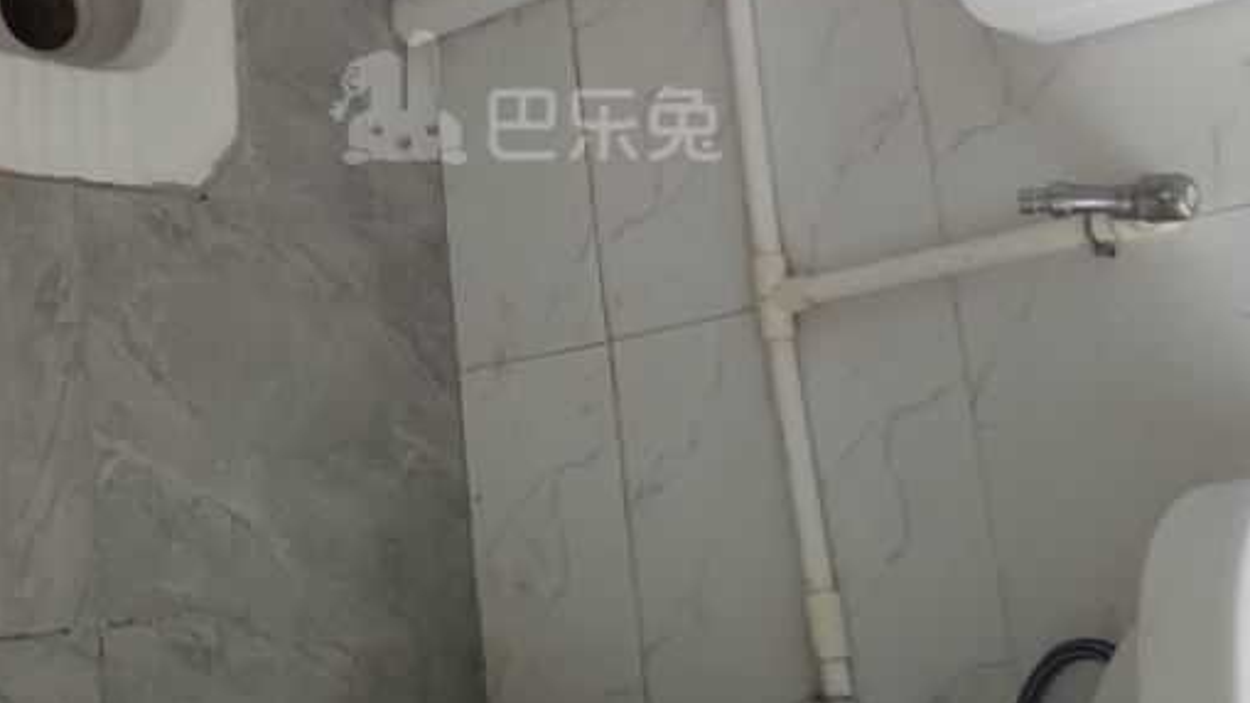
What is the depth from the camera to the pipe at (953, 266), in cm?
124.4
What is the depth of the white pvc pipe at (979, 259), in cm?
124.4
